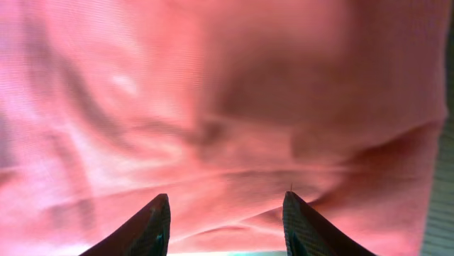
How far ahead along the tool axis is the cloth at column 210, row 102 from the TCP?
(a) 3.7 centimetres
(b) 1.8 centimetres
(a)
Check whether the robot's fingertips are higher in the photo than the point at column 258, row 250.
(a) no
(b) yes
(b)
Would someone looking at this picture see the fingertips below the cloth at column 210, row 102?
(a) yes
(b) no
(a)
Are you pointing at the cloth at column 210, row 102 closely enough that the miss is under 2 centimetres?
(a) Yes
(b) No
(b)
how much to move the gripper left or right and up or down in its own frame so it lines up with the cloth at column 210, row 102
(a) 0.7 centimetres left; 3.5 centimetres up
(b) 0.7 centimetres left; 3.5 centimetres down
(a)
